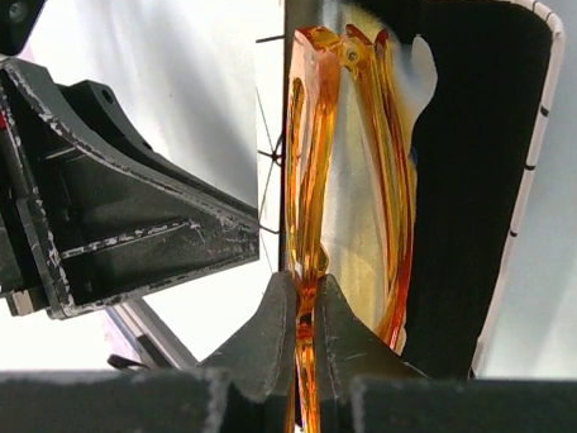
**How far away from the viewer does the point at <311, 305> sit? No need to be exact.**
11 cm

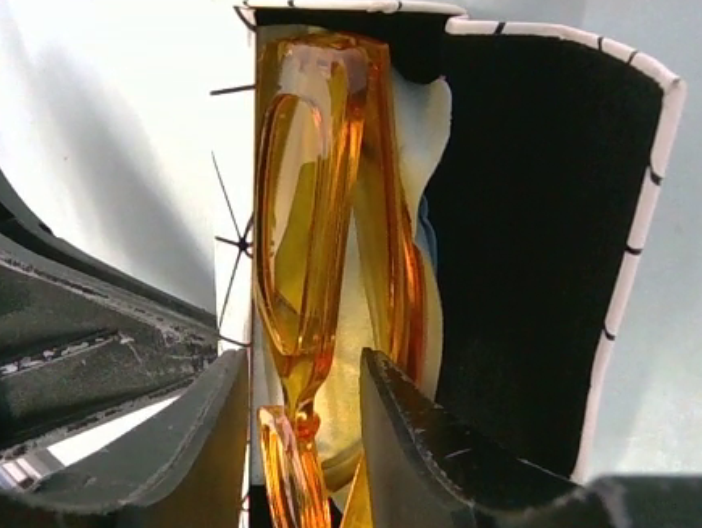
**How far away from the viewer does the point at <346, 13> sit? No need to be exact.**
12 cm

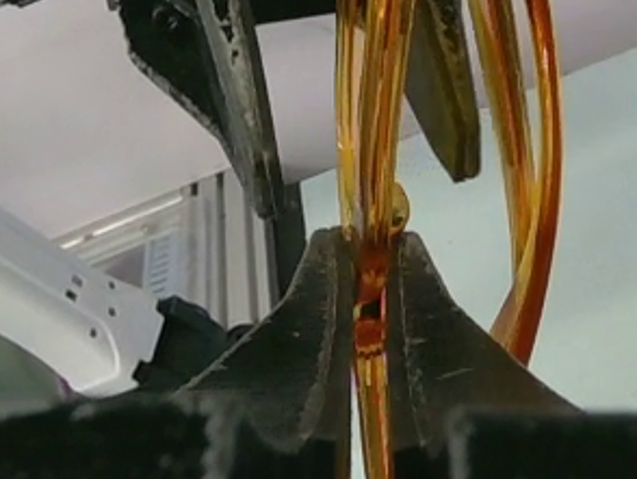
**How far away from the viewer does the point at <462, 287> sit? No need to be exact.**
68 cm

